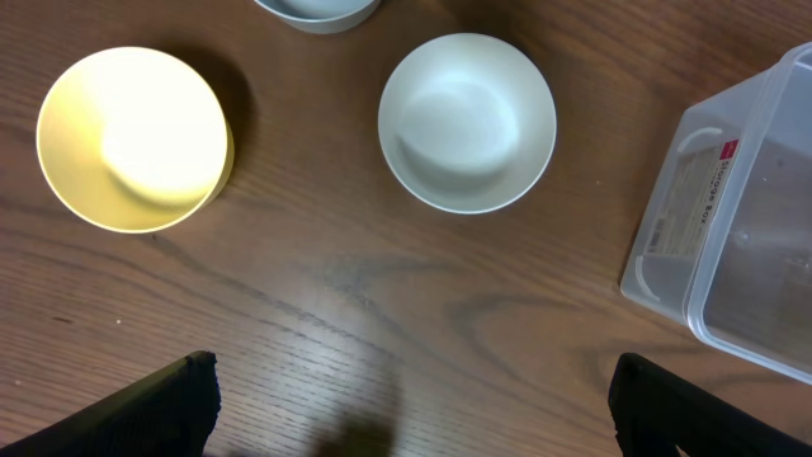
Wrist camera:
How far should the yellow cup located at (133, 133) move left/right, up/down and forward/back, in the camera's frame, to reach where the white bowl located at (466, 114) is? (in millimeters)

248mm to the right, then 17mm up, then 14mm forward.

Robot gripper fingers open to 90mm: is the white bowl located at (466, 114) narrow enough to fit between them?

No.

